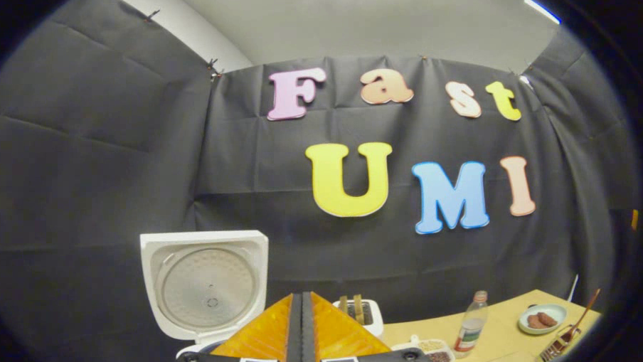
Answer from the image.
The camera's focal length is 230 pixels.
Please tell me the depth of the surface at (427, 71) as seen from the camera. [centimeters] 99.7
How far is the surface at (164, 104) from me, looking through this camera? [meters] 0.806
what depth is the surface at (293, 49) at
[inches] 95.6
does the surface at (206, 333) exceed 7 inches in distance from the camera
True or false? True.
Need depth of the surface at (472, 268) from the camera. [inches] 28.6
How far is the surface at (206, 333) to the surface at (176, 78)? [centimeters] 121.0
